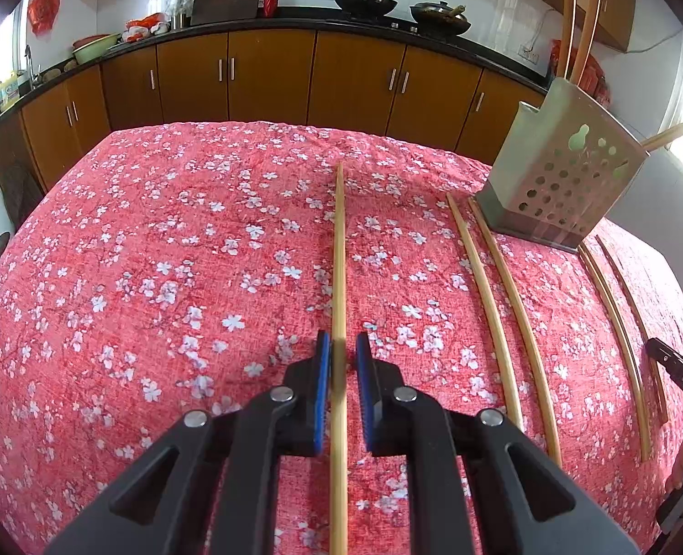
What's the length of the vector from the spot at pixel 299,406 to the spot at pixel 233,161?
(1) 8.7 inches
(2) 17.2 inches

1

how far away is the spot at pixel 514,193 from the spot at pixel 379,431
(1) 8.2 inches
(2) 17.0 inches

1

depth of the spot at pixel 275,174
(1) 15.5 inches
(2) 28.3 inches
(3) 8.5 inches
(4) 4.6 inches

3

